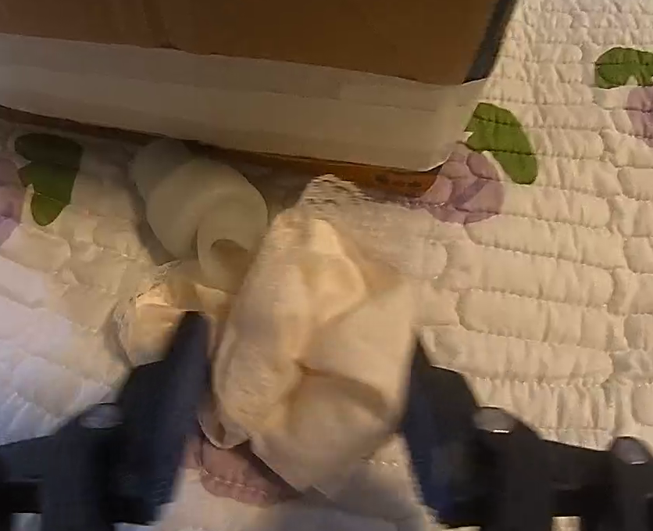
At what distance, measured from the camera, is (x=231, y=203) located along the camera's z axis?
0.137 meters

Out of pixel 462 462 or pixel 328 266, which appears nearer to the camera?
pixel 462 462

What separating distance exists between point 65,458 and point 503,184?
160mm

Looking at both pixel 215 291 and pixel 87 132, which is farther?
pixel 87 132

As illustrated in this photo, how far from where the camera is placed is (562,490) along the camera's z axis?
0.229 ft

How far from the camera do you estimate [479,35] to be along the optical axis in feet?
0.302

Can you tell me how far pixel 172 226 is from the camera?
0.138 meters

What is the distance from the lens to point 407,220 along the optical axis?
0.529 ft

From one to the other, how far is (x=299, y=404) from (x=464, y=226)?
0.088 metres

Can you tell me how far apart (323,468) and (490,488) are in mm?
45

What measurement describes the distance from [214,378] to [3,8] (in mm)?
116

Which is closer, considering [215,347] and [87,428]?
[87,428]

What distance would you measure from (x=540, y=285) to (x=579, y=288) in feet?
0.051

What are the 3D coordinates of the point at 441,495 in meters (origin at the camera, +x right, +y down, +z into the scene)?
(0.020, 0.039, 0.073)

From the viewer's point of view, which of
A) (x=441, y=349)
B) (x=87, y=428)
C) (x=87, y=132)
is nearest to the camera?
(x=87, y=428)

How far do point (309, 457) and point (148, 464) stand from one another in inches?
1.71

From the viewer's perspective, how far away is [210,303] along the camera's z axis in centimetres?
12.0

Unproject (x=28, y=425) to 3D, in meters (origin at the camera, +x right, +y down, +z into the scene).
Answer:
(-0.087, 0.051, 0.118)

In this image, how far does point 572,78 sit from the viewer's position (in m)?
0.186

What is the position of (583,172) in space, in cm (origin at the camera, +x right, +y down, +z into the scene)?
(10.0, -3.3, 16.6)

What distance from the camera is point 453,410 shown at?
0.087m

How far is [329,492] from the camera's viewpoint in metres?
0.118

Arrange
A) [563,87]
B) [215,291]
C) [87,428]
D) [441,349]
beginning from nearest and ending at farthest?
[87,428] → [215,291] → [441,349] → [563,87]
